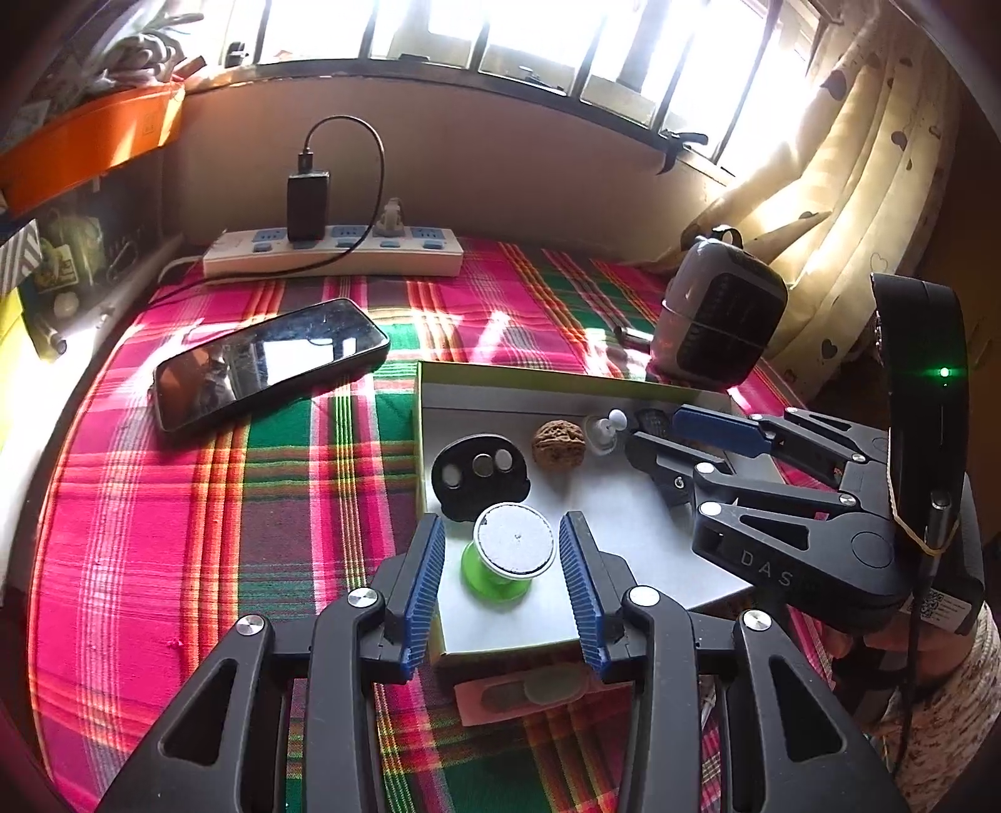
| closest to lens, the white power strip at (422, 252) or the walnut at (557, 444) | The walnut |
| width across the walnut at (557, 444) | 1.2 inches |
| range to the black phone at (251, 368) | 7.8 inches |
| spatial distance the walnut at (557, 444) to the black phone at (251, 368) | 7.4 inches |
